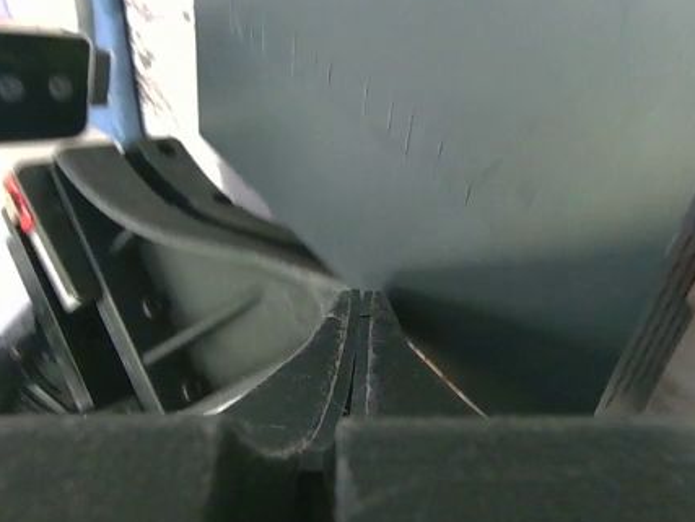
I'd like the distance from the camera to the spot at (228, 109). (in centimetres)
Looks like 19.2 centimetres.
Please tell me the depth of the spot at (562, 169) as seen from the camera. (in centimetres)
About 9.5 centimetres from the camera.
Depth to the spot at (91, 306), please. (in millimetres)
I'd estimate 213 millimetres.
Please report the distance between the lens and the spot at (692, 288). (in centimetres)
Estimated at 9.7 centimetres.
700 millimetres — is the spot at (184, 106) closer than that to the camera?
yes
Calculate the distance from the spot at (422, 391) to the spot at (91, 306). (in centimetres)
Close to 15.5 centimetres.
